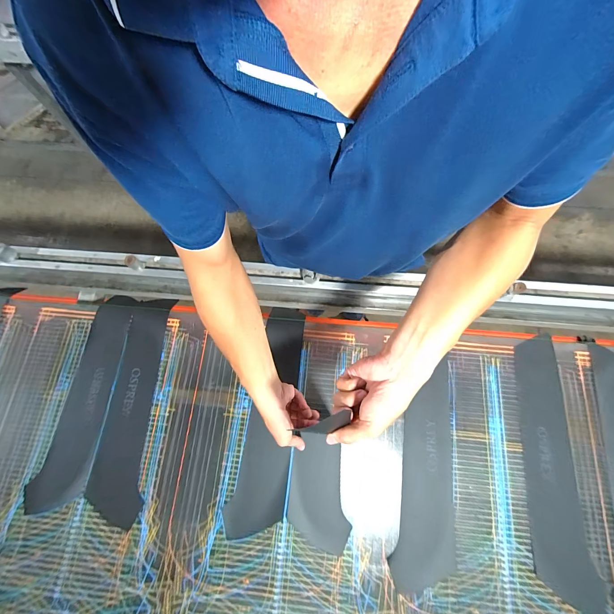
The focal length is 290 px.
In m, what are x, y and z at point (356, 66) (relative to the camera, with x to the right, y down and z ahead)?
(0.028, -0.140, 0.169)

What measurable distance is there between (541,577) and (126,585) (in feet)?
2.43

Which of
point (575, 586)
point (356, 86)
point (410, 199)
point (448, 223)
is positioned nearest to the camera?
point (356, 86)

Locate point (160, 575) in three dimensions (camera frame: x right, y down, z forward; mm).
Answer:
(-268, 491, 534)

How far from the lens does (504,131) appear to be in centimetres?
21.2

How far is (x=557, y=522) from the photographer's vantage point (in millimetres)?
534

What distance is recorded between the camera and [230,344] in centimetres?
44.8

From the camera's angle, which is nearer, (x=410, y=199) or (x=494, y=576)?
(x=410, y=199)

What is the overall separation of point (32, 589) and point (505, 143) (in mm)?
978

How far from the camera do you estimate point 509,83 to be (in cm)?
18.1

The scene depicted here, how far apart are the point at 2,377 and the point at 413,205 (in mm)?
890

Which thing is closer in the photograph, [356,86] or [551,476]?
[356,86]

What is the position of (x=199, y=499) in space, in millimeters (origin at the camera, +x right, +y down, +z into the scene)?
(-208, 372, 565)

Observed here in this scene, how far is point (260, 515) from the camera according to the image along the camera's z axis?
550 mm

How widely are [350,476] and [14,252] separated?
2.918 ft

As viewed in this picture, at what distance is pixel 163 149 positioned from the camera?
0.715 feet

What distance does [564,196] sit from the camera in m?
0.28

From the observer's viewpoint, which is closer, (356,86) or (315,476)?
(356,86)

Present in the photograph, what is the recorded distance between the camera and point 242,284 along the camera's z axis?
44.5cm

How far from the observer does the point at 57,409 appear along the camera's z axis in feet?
2.04

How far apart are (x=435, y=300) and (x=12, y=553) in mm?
895

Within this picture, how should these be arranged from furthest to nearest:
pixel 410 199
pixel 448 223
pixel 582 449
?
pixel 582 449 > pixel 448 223 > pixel 410 199
